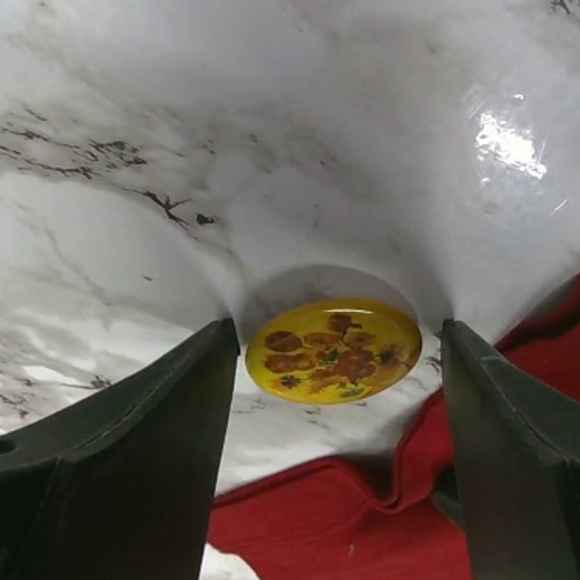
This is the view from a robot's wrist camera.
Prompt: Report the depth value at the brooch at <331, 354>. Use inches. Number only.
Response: 6.0

